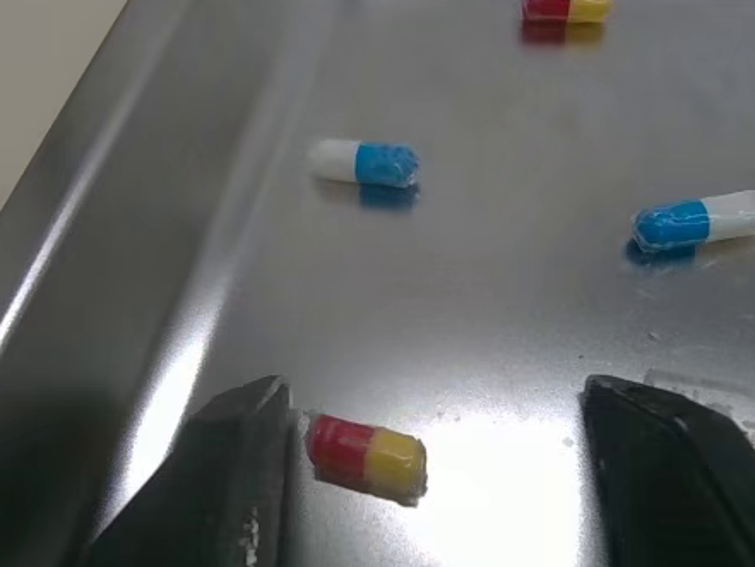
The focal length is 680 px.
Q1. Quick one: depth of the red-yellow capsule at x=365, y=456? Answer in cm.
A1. 10.1

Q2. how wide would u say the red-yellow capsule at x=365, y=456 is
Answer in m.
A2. 0.010

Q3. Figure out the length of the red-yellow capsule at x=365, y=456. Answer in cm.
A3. 1.9

